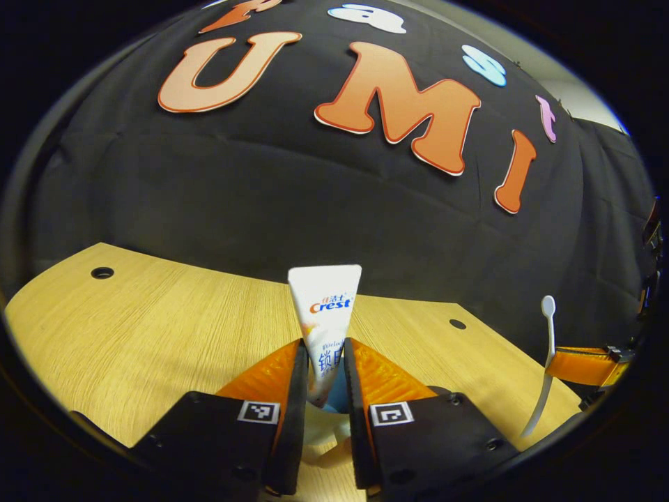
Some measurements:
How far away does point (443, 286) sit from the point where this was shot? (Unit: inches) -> It's 24.1 inches away.
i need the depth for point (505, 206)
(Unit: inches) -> Looks like 21.5 inches.
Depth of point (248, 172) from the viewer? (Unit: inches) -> Maybe 16.0 inches.
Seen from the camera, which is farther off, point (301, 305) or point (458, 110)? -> Point (458, 110) lies farther out.
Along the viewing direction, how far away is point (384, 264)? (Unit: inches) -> Close to 21.6 inches.
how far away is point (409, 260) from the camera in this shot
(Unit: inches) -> 21.9 inches or so.
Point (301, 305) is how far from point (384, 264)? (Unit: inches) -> That's roughly 18.2 inches.
